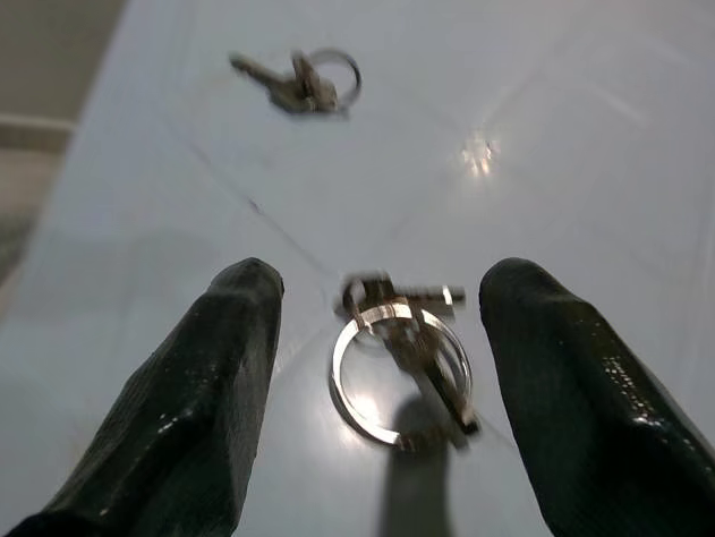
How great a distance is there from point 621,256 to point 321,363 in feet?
0.440

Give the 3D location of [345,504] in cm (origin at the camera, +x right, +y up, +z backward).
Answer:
(-0.3, -5.9, -11.5)

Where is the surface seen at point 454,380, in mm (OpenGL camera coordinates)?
(29, -34, -140)

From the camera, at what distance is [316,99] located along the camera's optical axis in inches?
8.01

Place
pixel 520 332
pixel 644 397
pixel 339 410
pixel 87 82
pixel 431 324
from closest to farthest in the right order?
1. pixel 644 397
2. pixel 520 332
3. pixel 339 410
4. pixel 431 324
5. pixel 87 82

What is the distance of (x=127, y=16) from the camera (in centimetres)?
22.2

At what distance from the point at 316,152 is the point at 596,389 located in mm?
150

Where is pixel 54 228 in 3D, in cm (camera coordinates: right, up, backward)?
(-9.8, 1.3, -14.5)

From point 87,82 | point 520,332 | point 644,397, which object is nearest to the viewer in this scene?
point 644,397

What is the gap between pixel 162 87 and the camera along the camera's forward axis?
0.639 ft

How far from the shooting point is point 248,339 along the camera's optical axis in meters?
0.071

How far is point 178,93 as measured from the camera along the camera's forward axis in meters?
0.194

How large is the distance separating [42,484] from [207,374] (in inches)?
3.03

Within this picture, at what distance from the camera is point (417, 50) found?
0.827ft

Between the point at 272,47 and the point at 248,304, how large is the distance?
190mm

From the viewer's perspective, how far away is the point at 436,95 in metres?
0.230

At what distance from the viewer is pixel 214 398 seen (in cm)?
6.0

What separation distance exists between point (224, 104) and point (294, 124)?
3.1 centimetres

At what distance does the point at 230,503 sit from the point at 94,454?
0.069 feet

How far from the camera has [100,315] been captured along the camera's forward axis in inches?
5.17

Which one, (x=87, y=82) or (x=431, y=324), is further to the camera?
(x=87, y=82)

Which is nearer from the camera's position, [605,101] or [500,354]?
[500,354]

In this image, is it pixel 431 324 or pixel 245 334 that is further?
pixel 431 324
